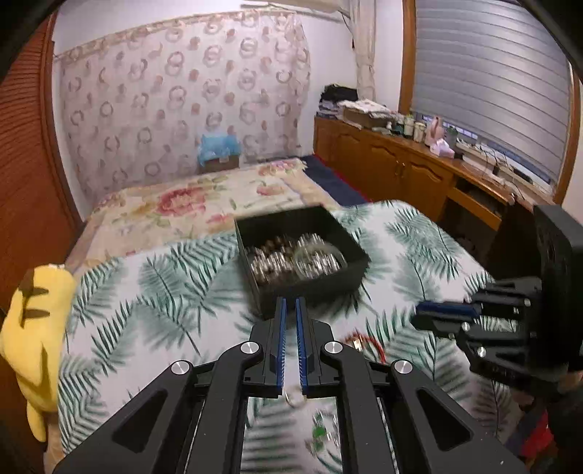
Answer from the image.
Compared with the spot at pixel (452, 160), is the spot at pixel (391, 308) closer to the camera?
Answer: yes
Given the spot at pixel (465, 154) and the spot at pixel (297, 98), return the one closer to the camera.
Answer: the spot at pixel (465, 154)
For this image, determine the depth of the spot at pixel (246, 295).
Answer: about 26.4 centimeters
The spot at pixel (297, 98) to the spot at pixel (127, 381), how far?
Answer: about 226.7 centimeters
